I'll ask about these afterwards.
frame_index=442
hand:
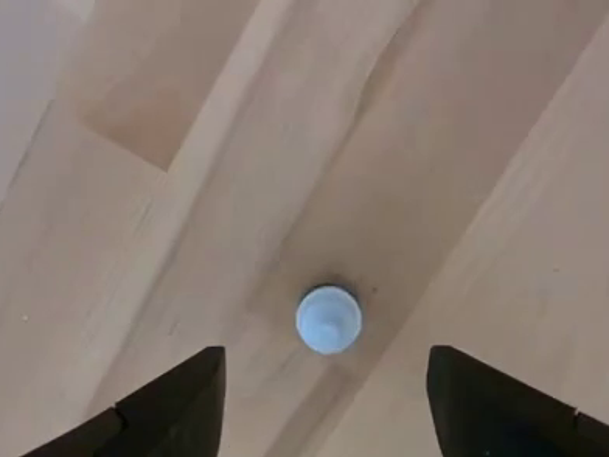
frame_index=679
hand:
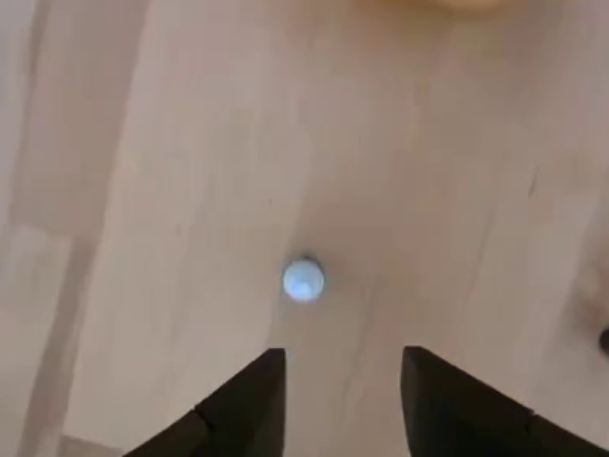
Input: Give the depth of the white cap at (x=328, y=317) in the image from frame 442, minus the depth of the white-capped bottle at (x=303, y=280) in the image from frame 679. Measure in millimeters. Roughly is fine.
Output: -94 mm
